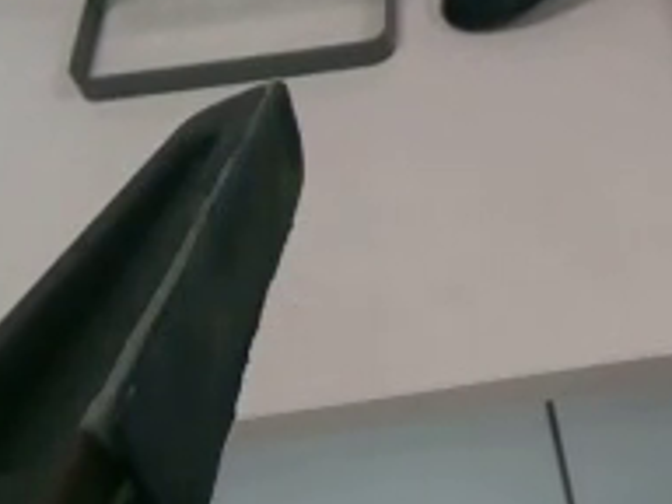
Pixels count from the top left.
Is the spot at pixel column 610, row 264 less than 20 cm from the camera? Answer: no
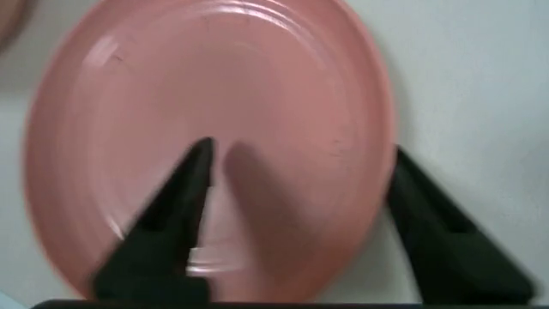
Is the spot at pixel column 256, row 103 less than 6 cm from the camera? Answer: no
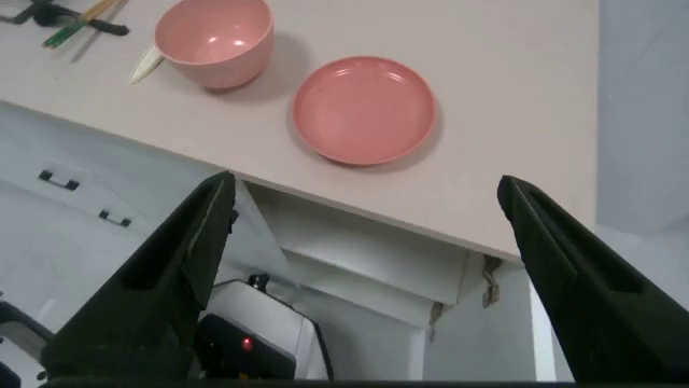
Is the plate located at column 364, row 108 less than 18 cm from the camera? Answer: no
